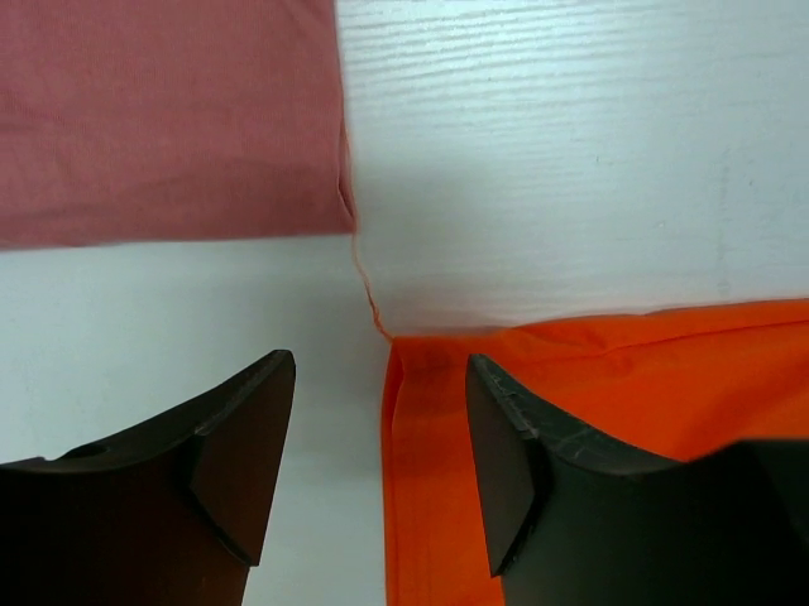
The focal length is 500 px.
Q1. How far are the tips of the gripper jaws from the pink cloth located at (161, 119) in centimetres? Digits only.
A1. 10.4

